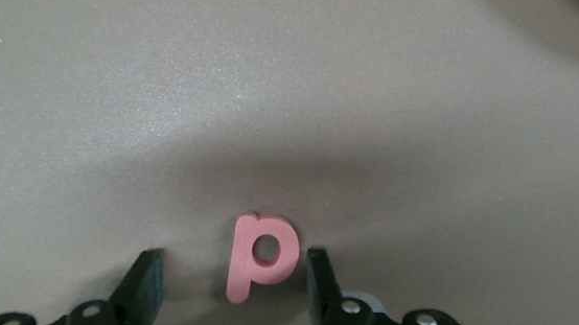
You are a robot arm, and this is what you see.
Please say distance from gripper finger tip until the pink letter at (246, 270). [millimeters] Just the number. 14
